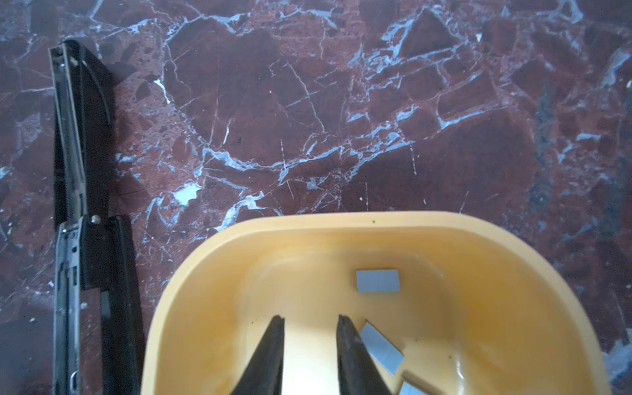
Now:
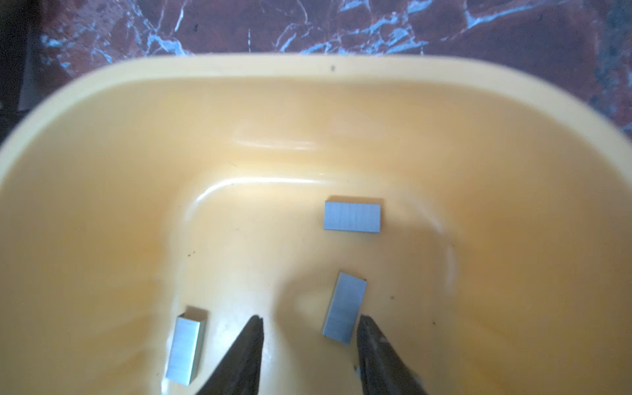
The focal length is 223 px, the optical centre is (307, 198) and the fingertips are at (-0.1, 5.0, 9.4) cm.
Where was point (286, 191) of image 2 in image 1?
[324, 264]
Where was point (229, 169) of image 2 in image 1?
[279, 252]
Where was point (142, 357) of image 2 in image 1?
out of view
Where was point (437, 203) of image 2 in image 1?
[440, 263]
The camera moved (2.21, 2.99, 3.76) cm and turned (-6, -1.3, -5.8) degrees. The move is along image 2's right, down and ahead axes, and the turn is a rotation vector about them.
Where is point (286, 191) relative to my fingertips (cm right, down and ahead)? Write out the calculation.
Match in image 1: (324, 264)
Lens distortion: small, but non-square pixels can throw off triangulation
Depth by eye ≈ 11.3 cm
Right of the camera = (x - centre x) * depth / focal length = (286 - 307) * 11.3 / 223 = -1.1 cm
Down from the camera = (y - centre y) * depth / focal length = (191 - 198) * 11.3 / 223 = -0.4 cm
From the fingertips = (right, down, depth) - fingertips = (-1.1, -0.4, 11.3) - (-0.1, 5.0, 9.4) = (-1.0, -5.4, 1.9) cm
Would closing now pinch that exact spot? no
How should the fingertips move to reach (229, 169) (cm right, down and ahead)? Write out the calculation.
Match in image 1: (279, 252)
Lens distortion: small, but non-square pixels can throw off triangulation
Depth by eye ≈ 11.2 cm
Right of the camera = (x - centre x) * depth / focal length = (229 - 307) * 11.2 / 223 = -3.9 cm
Down from the camera = (y - centre y) * depth / focal length = (169 - 198) * 11.2 / 223 = -1.5 cm
From the fingertips = (right, down, depth) - fingertips = (-3.9, -1.5, 11.2) - (-0.1, 5.0, 9.4) = (-3.8, -6.5, 1.8) cm
Would closing now pinch that exact spot? no
